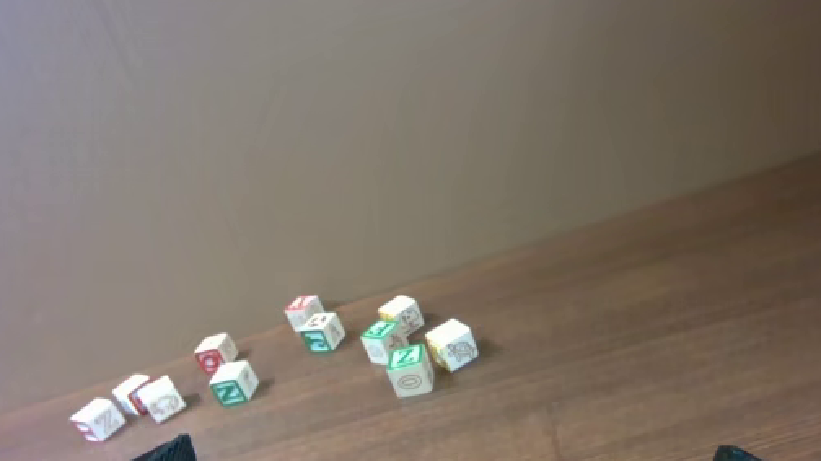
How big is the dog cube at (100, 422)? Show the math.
Actual size: about 4.0 cm
Edge pixels: (86, 404), (110, 435)
Size in pixels = sqrt((110 - 86)^2 + (435 - 404)^2) = 39 px
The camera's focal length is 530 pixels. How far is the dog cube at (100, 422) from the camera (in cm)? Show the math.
Depth = focal length * actual size / size in pixels = 530 * 4.0 / 39 = 54.4 cm
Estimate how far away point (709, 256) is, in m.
0.486
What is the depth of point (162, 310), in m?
0.627
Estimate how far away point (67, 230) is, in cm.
57.7
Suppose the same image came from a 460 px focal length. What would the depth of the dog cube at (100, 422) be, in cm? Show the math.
Depth = focal length * actual size / size in pixels = 460 * 4.0 / 39 = 47.2 cm
